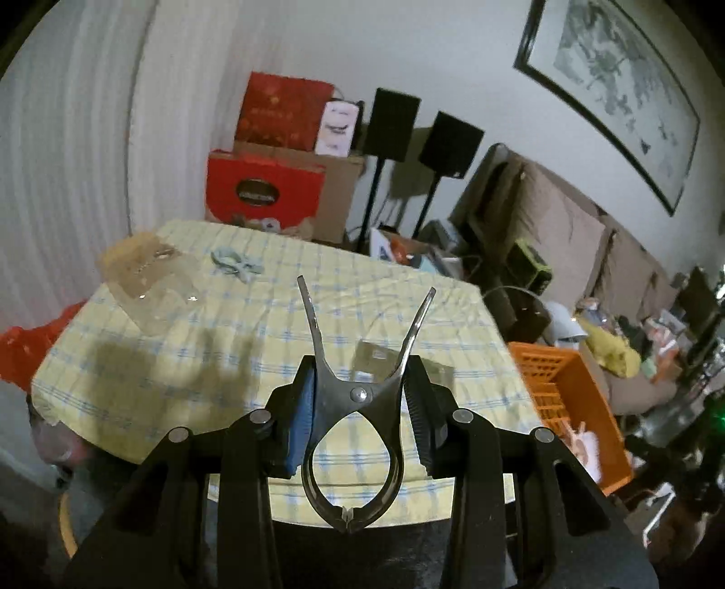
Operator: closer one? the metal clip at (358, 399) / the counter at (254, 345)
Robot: The metal clip.
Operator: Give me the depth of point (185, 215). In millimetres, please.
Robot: Approximately 469 millimetres.
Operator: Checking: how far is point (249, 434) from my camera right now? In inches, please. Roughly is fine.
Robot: Maybe 3 inches.
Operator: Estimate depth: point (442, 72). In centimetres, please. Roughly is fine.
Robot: Looks like 81 centimetres.
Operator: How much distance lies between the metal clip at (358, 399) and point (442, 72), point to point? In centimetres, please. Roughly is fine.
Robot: That's roughly 118 centimetres.
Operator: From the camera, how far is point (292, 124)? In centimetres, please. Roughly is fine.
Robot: 62 centimetres from the camera.
